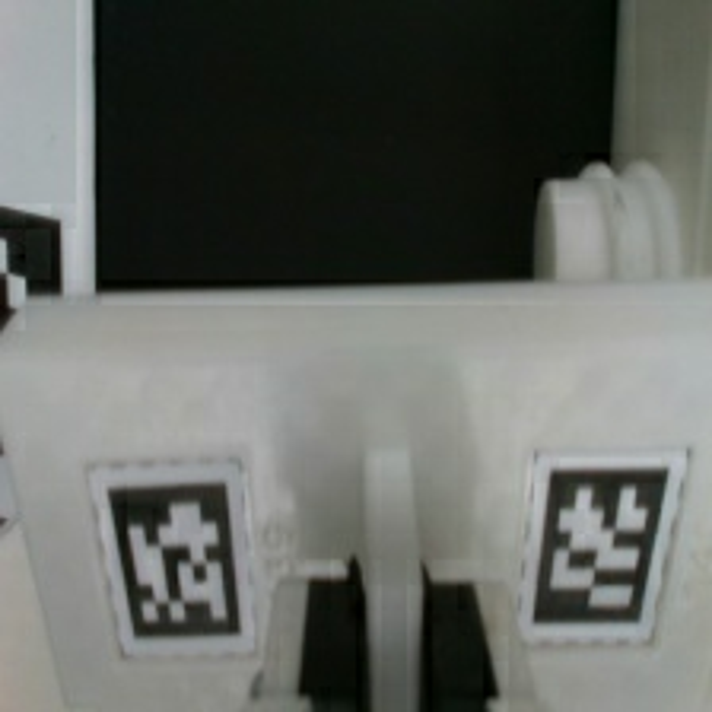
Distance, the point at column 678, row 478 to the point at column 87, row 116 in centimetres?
16.6
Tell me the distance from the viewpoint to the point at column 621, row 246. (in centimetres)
10.5
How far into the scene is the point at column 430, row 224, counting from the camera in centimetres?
14.8
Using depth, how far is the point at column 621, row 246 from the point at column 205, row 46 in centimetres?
11.4
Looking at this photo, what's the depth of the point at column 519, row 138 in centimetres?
14.2
